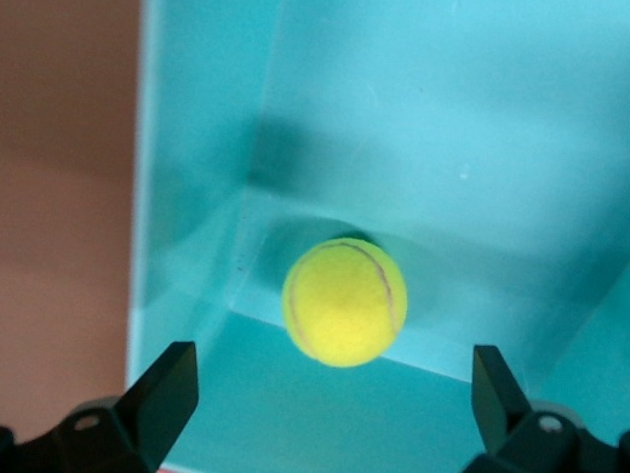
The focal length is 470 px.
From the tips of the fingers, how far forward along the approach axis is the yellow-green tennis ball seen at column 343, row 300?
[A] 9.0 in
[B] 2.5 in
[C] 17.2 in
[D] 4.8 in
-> B
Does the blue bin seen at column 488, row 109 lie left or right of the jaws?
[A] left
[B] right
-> B
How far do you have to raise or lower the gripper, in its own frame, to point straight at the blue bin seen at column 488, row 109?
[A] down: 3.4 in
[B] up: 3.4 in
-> B
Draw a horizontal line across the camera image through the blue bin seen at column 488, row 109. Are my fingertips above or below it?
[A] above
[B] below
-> B
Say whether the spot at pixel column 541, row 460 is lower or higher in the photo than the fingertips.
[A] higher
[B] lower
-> B
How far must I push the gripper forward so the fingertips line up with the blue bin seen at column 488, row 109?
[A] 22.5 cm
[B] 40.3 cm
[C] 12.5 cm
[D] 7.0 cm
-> D
